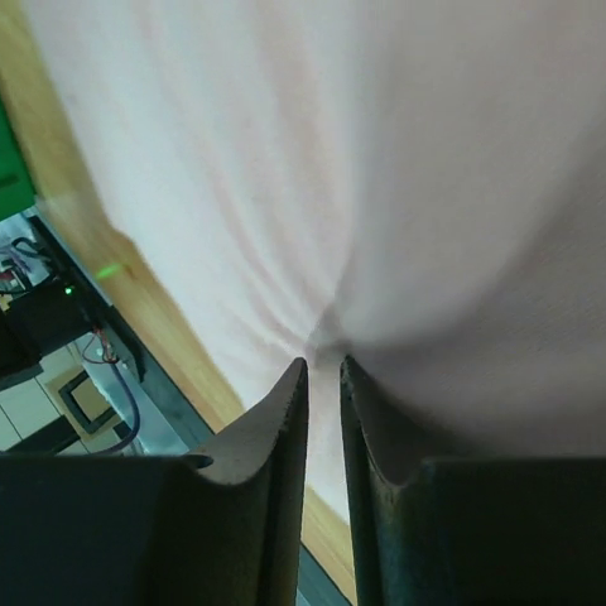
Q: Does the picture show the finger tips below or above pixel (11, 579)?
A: above
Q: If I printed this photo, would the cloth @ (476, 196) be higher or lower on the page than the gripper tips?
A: higher
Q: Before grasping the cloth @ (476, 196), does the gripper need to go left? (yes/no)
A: no
